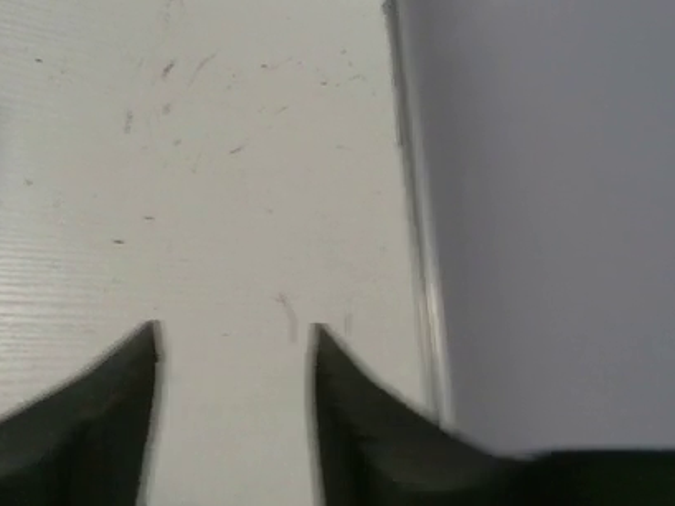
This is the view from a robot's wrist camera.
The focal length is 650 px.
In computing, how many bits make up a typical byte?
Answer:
Eight bits
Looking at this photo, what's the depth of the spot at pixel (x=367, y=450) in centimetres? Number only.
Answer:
8.0
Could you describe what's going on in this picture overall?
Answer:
The camera looks at a pale, marked surface, with a smooth greyish panel running along the right side. Two dark, blurry gripper fingers reach in from the bottom, and nothing appears to be held between them.
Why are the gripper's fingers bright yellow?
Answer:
They aren't yellow; the gripper's fingers are dark, close to black.
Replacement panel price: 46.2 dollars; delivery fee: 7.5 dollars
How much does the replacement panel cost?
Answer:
46.2 dollars
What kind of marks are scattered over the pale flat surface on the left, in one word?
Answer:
Scuffs
